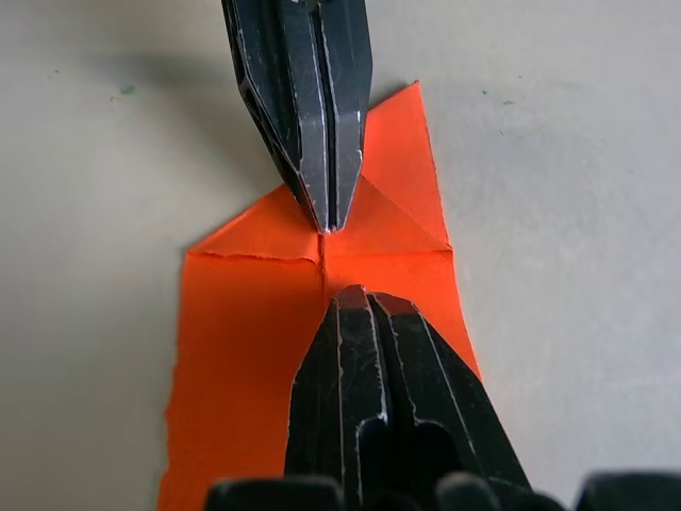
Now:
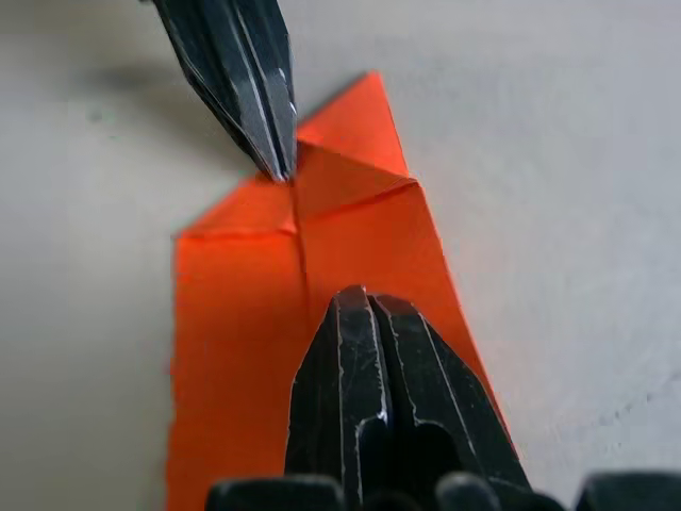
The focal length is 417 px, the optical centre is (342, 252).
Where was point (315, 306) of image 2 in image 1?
hidden
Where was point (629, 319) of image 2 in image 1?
out of view
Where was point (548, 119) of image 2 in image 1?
[637, 147]
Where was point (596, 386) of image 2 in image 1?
hidden
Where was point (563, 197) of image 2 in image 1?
[643, 244]
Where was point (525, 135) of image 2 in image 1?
[609, 162]
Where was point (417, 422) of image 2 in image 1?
on the gripper
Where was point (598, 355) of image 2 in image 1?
[663, 445]
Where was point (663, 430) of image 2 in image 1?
out of view
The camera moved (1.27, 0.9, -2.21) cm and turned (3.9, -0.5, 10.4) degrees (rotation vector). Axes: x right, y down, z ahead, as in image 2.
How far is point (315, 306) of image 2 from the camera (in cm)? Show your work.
In image 1: hidden, so can't triangulate
Estimated depth: about 10.9 cm
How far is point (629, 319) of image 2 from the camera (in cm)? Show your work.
In image 1: out of view, so can't triangulate
Estimated depth: about 12.5 cm
